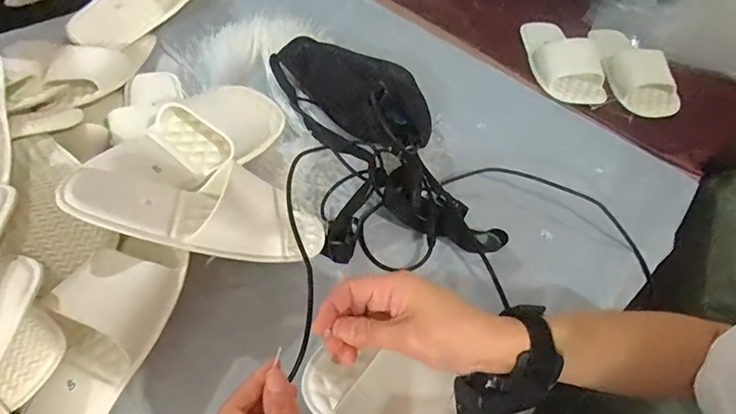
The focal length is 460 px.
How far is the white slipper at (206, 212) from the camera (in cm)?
46.5
